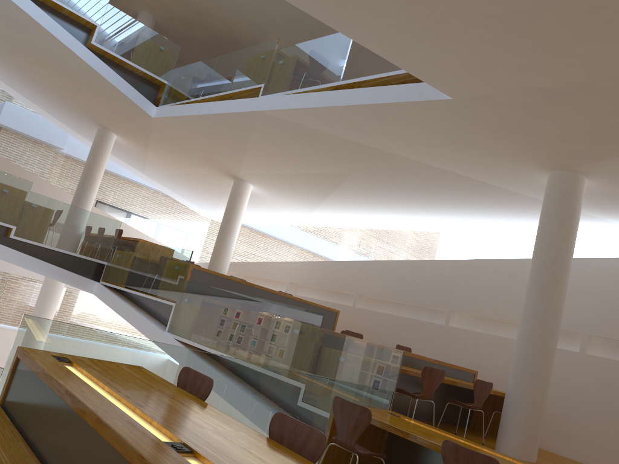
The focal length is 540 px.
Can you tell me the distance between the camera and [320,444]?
234cm

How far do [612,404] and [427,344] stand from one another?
2969mm

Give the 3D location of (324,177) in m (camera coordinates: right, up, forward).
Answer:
(0.28, 0.98, 9.59)

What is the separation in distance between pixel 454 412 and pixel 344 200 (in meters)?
4.59

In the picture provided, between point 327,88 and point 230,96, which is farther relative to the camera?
point 230,96

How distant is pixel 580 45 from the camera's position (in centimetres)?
392

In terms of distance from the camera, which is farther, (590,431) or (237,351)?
(590,431)

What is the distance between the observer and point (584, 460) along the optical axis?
22.5 ft

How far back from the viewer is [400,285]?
9942 mm

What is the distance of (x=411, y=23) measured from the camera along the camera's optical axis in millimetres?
4184

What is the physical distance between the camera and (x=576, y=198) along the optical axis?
6.17 metres

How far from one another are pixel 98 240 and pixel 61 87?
3672mm

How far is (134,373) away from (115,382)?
1.35 feet

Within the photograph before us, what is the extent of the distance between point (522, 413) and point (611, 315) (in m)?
2.40

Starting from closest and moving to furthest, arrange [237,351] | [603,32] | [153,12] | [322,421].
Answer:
[603,32] → [322,421] → [237,351] → [153,12]

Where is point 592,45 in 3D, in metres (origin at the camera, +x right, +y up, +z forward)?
(2.05, 1.35, 3.89)

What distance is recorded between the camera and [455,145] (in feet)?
21.6

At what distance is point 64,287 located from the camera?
1362cm

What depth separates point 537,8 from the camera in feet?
12.0

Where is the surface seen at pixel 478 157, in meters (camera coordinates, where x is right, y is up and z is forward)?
(2.12, 0.93, 6.72)

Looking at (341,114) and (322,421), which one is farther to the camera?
(341,114)

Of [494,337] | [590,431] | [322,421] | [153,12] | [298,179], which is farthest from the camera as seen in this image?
[153,12]

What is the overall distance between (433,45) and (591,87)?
136 cm
